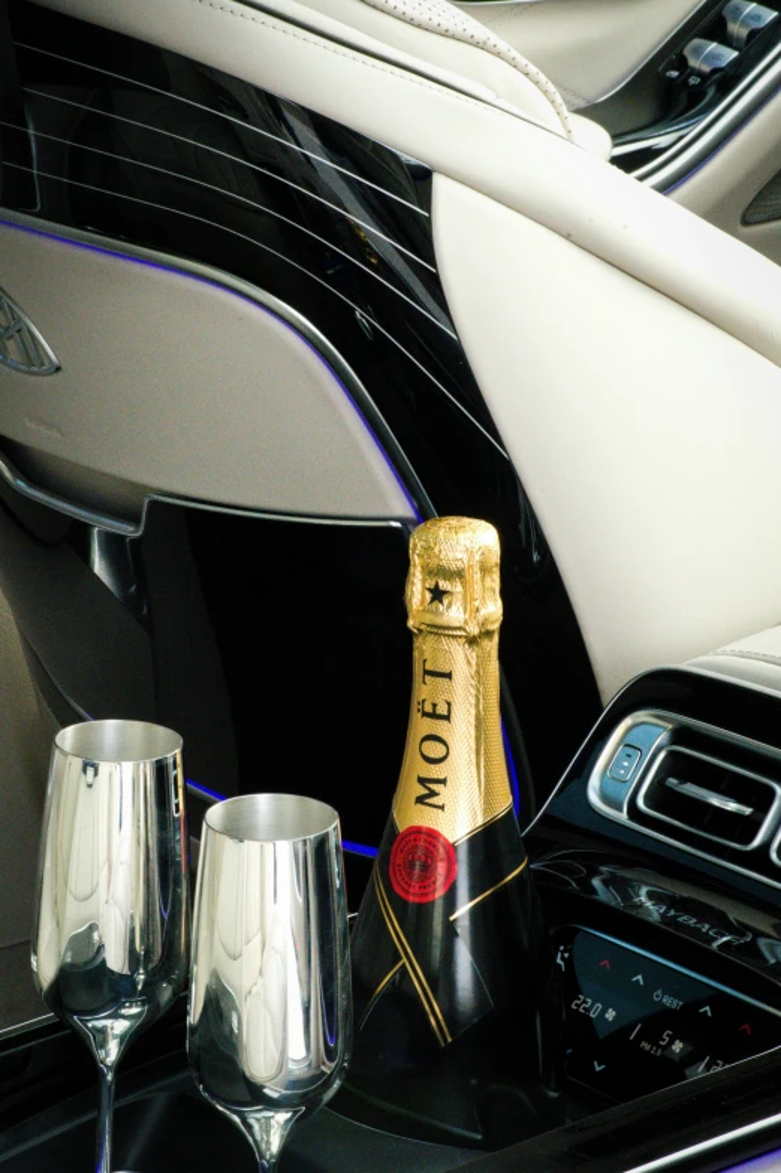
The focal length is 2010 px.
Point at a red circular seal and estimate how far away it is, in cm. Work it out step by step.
Position in the image: (422, 865)
Opposite edges: (419, 902), (425, 828)
Size in the image = sqrt((425 - 419)^2 + (902 - 828)^2) = 74 px
Physical size: about 3.3 cm
Depth = focal length * physical size / size in the image = 2010 * 3.3 / 74 = 89.6 cm
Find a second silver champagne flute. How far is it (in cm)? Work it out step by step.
Position in the image: (114, 887)
Opposite edges: (100, 1170), (118, 721)
Size in the image = sqrt((118 - 100)^2 + (1170 - 721)^2) = 449 px
Physical size: about 17.6 cm
Depth = focal length * physical size / size in the image = 2010 * 17.6 / 449 = 78.8 cm
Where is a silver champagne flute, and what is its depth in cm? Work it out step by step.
Position in the image: (268, 965)
Opposite edges: (265, 1172), (271, 795)
Size in the image = sqrt((271 - 265)^2 + (1172 - 795)^2) = 377 px
Physical size: about 13.9 cm
Depth = focal length * physical size / size in the image = 2010 * 13.9 / 377 = 74.1 cm
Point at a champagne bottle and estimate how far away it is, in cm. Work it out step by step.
Position in the image: (449, 886)
Opposite edges: (449, 1142), (454, 518)
Size in the image = sqrt((454 - 449)^2 + (1142 - 518)^2) = 624 px
Physical size: about 26.9 cm
Depth = focal length * physical size / size in the image = 2010 * 26.9 / 624 = 86.6 cm
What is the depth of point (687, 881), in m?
1.01
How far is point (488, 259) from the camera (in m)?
1.15
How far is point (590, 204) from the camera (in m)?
1.18
